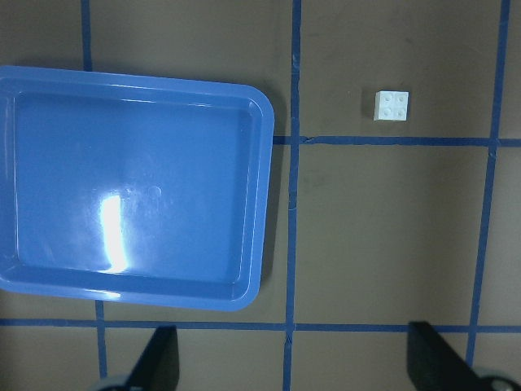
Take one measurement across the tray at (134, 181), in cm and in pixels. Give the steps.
True size ~ 26.3 cm
Edges: (119, 301), (138, 76)
Apparent size = sqrt((138 - 119)**2 + (301 - 76)**2) = 226 px
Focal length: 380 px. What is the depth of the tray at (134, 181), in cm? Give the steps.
Distance from the camera = focal length * true size / apparent size = 380 * 26.3 / 226 = 44.2 cm
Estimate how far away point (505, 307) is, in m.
0.49
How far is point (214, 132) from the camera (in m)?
0.46
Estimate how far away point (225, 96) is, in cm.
42.0
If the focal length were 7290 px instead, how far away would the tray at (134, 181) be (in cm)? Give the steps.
Distance from the camera = focal length * true size / apparent size = 7290 * 26.3 / 226 = 848.3 cm
